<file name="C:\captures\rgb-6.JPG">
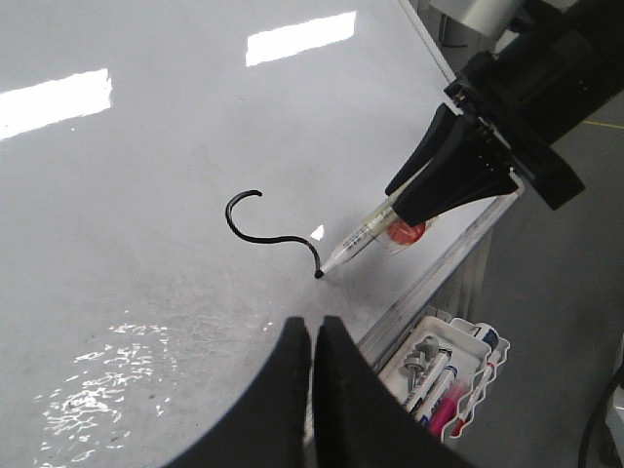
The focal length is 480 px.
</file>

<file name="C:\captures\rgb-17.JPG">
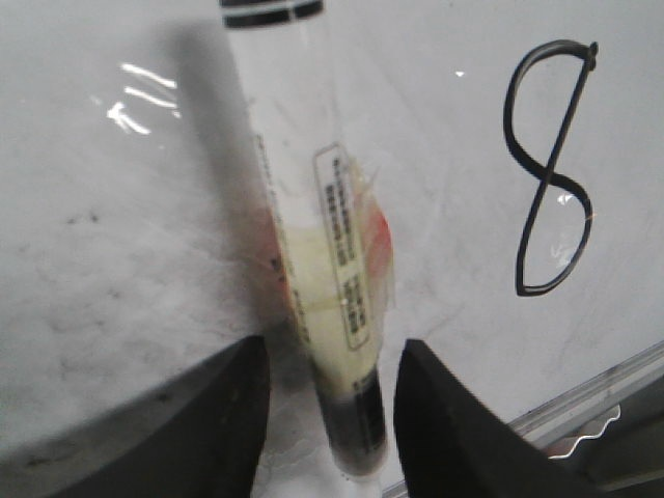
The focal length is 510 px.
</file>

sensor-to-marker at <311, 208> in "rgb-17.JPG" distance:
9.0 cm
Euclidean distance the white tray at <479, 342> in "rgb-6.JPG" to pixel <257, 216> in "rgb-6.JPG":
37.7 cm
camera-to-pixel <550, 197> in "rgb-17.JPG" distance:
17.1 cm
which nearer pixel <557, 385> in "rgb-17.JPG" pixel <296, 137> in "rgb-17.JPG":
pixel <296, 137> in "rgb-17.JPG"
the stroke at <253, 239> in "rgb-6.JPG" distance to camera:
33.3 cm
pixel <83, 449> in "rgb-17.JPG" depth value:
11.1 cm
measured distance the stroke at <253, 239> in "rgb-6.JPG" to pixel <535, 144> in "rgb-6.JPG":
18.4 cm
